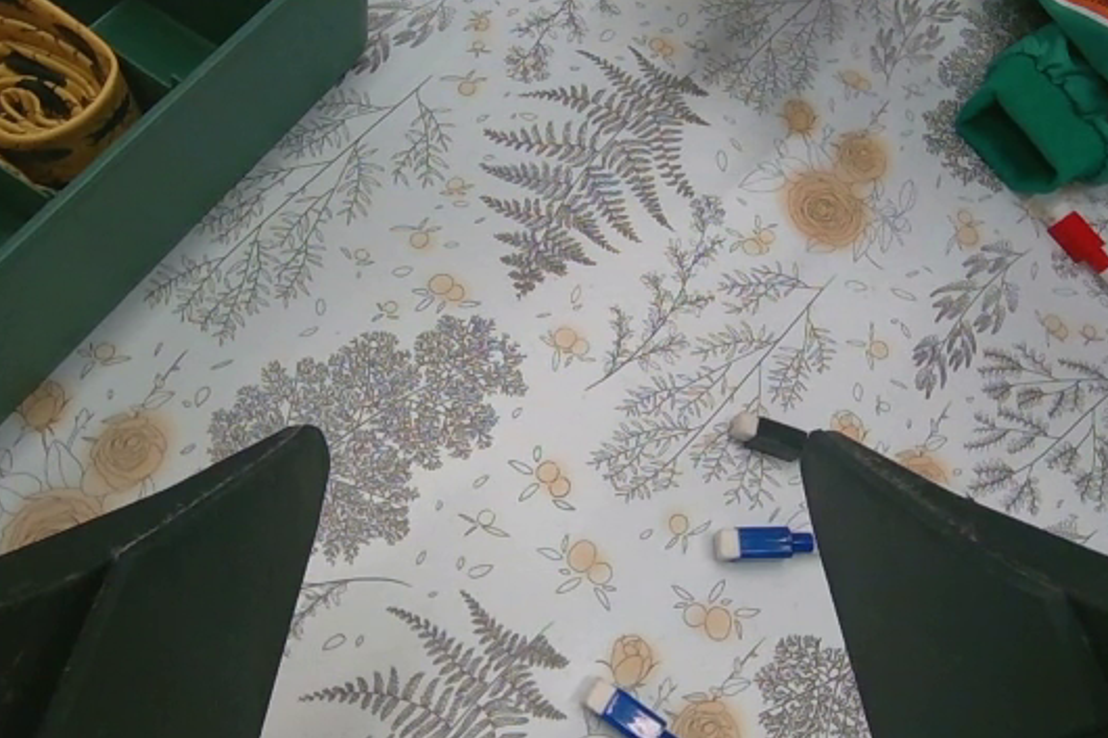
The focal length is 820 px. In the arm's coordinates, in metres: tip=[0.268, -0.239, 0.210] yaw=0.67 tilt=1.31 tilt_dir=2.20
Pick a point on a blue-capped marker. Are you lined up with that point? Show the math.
Blue-capped marker: pixel (751, 540)
Going straight down, the gripper lands at: (485, 591)
Offset right in the image ~ 0.106 m
Offset up in the image ~ 0.022 m
Image right, in the arm's axes = (cos(yaw), sin(yaw)) = (cos(0.67), sin(0.67)) = (0.784, 0.621)
Image up, in the arm's axes = (-sin(yaw), cos(yaw)) = (-0.621, 0.784)
Move = offset right * image right + offset up * image up = 0.106 * (0.784, 0.621) + 0.022 * (-0.621, 0.784) = (0.069, 0.083) m
Goal = tip + move = (0.268, -0.239) + (0.069, 0.083) = (0.337, -0.156) m
Length of the move = sqrt(0.069**2 + 0.083**2) = 0.108 m
Lined up (within 0.02 m)? 0.108 >= 0.02, so no
